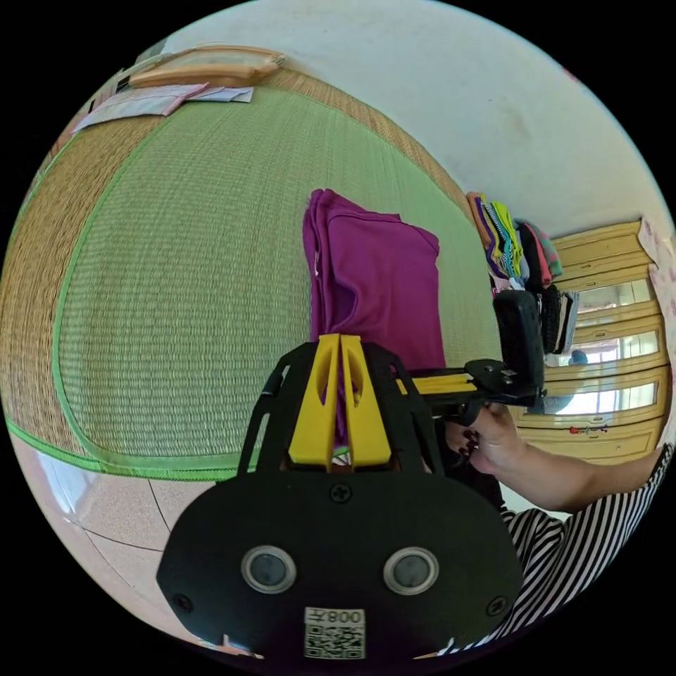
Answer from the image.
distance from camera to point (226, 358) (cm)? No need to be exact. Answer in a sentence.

Point (226, 358) appears at a camera distance of 19 cm.

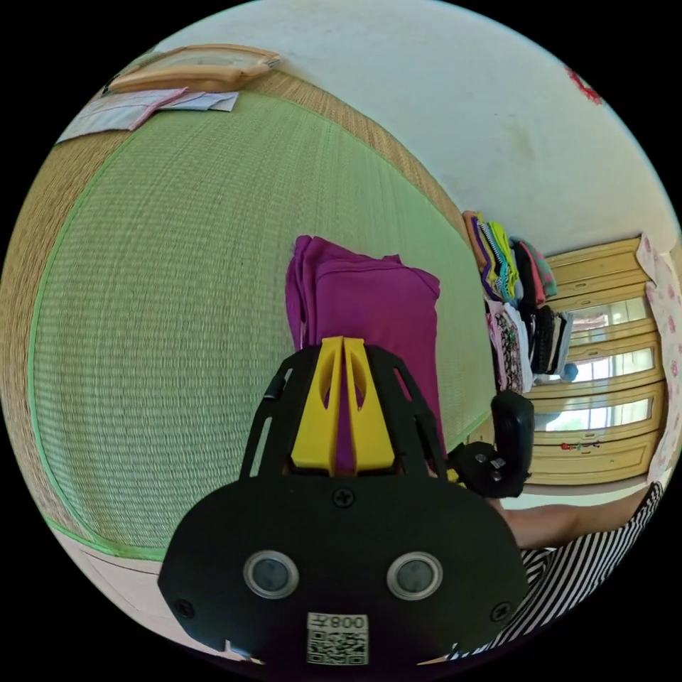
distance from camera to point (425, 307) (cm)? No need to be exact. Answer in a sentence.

Point (425, 307) appears at a camera distance of 38 cm.

